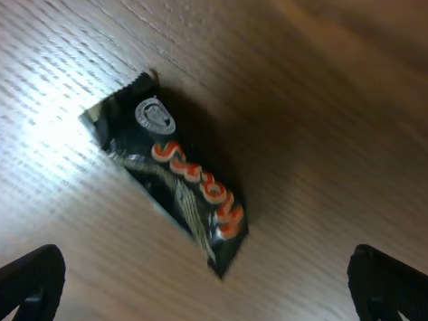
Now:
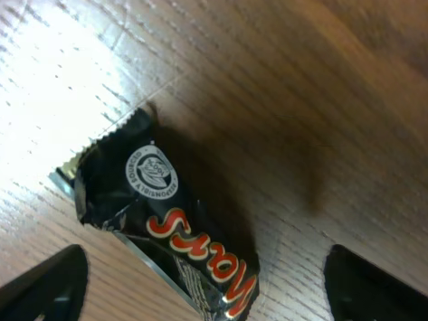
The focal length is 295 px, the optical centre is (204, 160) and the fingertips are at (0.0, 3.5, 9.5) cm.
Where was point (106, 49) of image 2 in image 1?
[119, 28]
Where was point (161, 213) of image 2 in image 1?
[162, 143]
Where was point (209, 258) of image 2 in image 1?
[201, 182]
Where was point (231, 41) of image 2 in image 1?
[210, 16]
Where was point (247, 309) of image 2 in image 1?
[238, 239]
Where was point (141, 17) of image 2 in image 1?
[143, 2]
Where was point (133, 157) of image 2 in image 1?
[141, 105]
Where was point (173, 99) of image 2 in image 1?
[170, 64]
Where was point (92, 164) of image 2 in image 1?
[110, 109]
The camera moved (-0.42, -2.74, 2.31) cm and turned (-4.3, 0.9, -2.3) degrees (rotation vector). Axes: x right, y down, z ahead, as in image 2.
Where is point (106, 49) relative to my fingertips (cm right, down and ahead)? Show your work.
Same point in image 1: (119, 28)
Lens distortion: small
Corrected for the turn = (119, 28) rotated by (4.3, -0.9, 2.3) degrees = (117, -4)
Disparity in y = -4 - 49 = -53 px
Pixels from centre = -4 - 160 = -164 px
Depth = (focal length * move down - pixels from centre * move ahead) / disparity = (295 * (-2.74) - (-164) * 2.31) / (-53) = (-808.3 - (-378.84)) / (-53) = -429.46 / (-53) = 8.1 cm
Right of the camera = (x - centre x) * depth / focal length = (106 - 204) * 8.1 / 295 = -2.7 cm
Down from the camera = (y - centre y) * depth / focal length = (49 - 160) * 8.1 / 295 = -3.0 cm
From the fingertips = (right, down, depth) - fingertips = (-2.7, -3.0, 8.1) - (0.0, 3.5, 9.5) = (-2.7, -6.5, -1.4) cm
Would the fingertips close on that exact spot? no
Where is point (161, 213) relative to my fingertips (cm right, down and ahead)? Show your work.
Same point in image 1: (162, 143)
Lens distortion: small
Corrected for the turn = (162, 143) rotated by (4.3, -0.9, 2.3) degrees = (158, 119)
Disparity in y = 119 - 213 = -94 px
Pixels from centre = 119 - 160 = -41 px
Depth = (focal length * move down - pixels from centre * move ahead) / disparity = (295 * (-2.74) - (-41) * 2.31) / (-94) = (-808.3 - (-94.71)) / (-94) = -713.59 / (-94) = 7.6 cm
Right of the camera = (x - centre x) * depth / focal length = (161 - 204) * 7.6 / 295 = -1.1 cm
Down from the camera = (y - centre y) * depth / focal length = (213 - 160) * 7.6 / 295 = 1.4 cm
From the fingertips = (right, down, depth) - fingertips = (-1.1, 1.4, 7.6) - (0.0, 3.5, 9.5) = (-1.1, -2.1, -1.9) cm
Would the fingertips close on that exact spot? no
